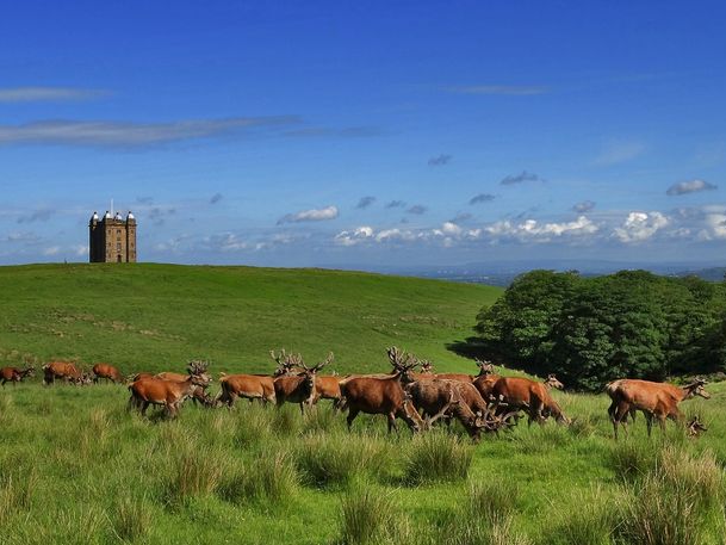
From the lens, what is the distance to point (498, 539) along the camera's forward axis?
725cm

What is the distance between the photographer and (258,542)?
844 cm

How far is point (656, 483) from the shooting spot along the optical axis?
8547mm

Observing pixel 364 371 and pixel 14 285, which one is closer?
pixel 364 371

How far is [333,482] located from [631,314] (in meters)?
60.8

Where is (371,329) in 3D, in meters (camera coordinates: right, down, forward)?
(0.79, 5.41, 69.75)

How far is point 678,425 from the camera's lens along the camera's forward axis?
15.7m

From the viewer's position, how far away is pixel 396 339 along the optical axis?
68.2 meters

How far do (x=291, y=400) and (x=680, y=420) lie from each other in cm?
1001

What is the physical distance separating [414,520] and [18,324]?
51.4 m

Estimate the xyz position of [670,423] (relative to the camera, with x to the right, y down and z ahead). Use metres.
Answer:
(7.28, 3.58, 17.50)

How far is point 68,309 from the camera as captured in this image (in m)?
60.8

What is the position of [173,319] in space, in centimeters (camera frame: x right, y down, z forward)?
(-1594, 391, 6212)

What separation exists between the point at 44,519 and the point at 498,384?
11.7 m

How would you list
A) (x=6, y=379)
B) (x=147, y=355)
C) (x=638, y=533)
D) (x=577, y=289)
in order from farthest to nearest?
(x=577, y=289), (x=147, y=355), (x=6, y=379), (x=638, y=533)

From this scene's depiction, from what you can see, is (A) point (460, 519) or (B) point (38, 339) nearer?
(A) point (460, 519)

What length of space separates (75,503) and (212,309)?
61213mm

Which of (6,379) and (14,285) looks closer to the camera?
(6,379)

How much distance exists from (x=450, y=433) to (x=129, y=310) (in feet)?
178

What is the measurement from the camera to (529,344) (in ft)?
242

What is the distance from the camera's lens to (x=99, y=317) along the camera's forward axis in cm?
5914

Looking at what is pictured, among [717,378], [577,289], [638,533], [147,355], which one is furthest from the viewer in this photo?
[577,289]

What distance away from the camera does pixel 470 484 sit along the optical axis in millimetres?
10316
